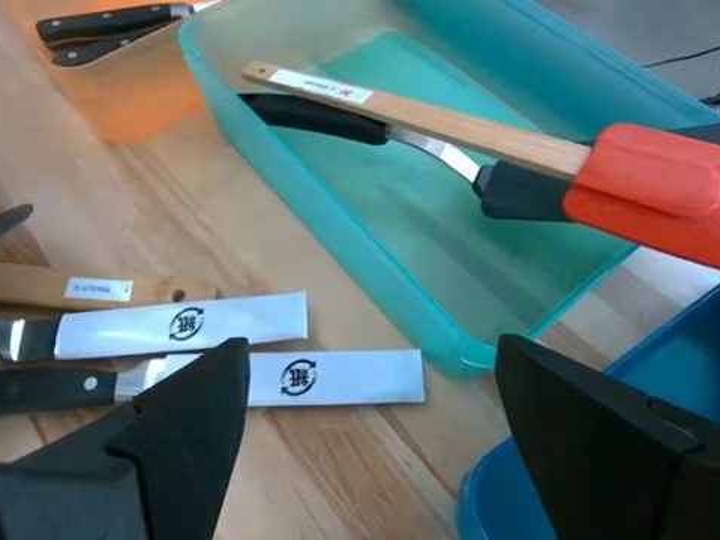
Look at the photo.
<question>What's the camera's distance to the surface at (93, 431)? (Unit: centimetres)</question>
<answer>6.2</answer>
<question>What is the distance between the camera and the surface at (194, 284)? (Unit: centimetres)</question>
<answer>26.2</answer>
<question>What depth would a depth sensor at the camera report for the surface at (680, 54)? (Unit: centimetres)</question>
<answer>175.5</answer>
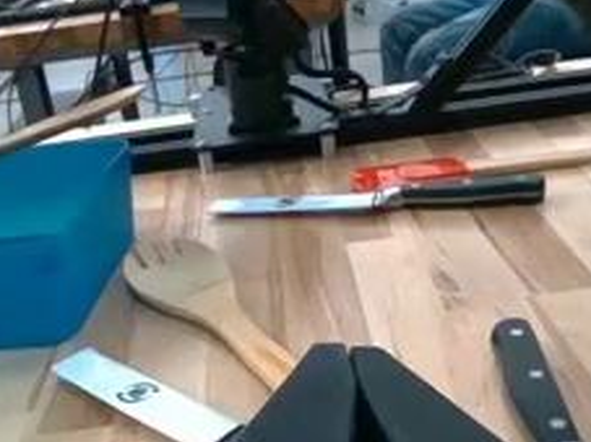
<question>What's the camera's distance to the surface at (321, 383)? (Unit: centimetres)</question>
<answer>9.2</answer>
<question>What is the distance between the camera and the surface at (295, 354)? (Unit: centimetres)</question>
<answer>44.1</answer>
<question>What depth would a depth sensor at the camera report for the surface at (308, 227)? (Unit: centimetres)</question>
<answer>60.5</answer>
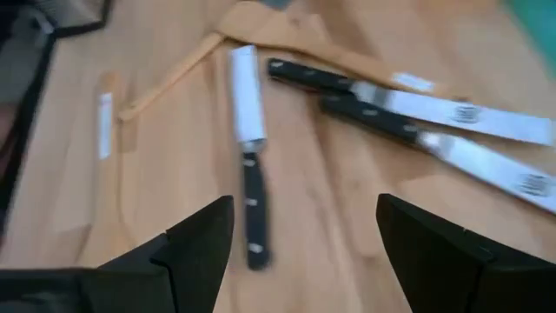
<question>What's the camera's distance to the surface at (372, 216)? (Unit: centimetres)</question>
<answer>22.4</answer>
<question>What is the distance between the camera and the surface at (420, 298)? (Unit: centimetres)</question>
<answer>7.9</answer>
<question>What depth would a depth sensor at the camera report for the surface at (125, 217)? (Unit: centimetres)</question>
<answer>25.7</answer>
